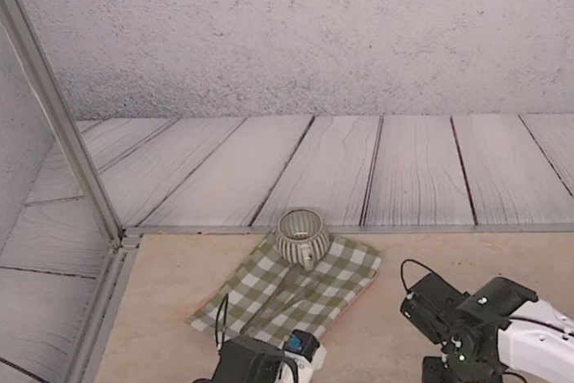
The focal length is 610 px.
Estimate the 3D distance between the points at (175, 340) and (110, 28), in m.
0.514
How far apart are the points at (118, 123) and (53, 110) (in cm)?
10.4
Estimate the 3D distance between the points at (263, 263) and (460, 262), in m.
0.379
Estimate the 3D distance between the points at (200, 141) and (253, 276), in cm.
26.4
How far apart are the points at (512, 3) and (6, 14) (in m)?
0.752
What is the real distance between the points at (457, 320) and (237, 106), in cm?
64.3
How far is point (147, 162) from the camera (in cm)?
115.5
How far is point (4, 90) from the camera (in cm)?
92.0
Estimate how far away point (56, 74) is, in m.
1.011
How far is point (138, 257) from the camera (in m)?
1.206
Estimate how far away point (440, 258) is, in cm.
120.3
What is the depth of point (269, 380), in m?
0.641
